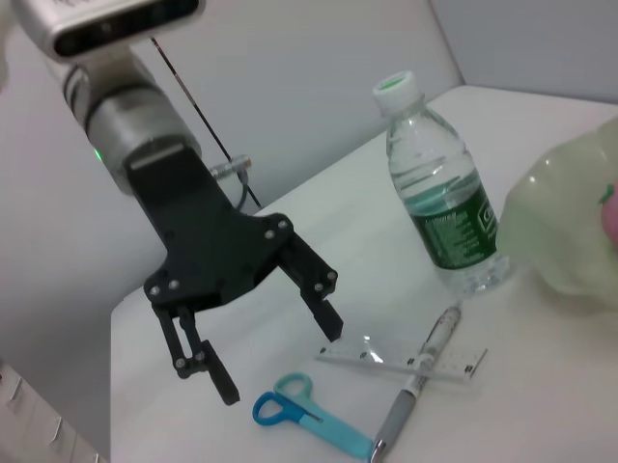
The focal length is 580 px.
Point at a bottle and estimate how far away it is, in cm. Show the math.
Position in the image: (435, 176)
Opposite edges: (386, 79), (490, 287)
Size in pixels = √((490 - 386)² + (287 - 79)²) = 233 px
Actual size ≈ 17.9 cm
Distance = focal length · actual size / size in pixels = 580 · 17.9 / 233 = 44.6 cm
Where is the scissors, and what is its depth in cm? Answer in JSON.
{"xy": [299, 409], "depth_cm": 43.9}
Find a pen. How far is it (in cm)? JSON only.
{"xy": [404, 404], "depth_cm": 39.0}
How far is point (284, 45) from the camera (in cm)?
79.9
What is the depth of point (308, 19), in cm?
79.2
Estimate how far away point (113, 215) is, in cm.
80.7
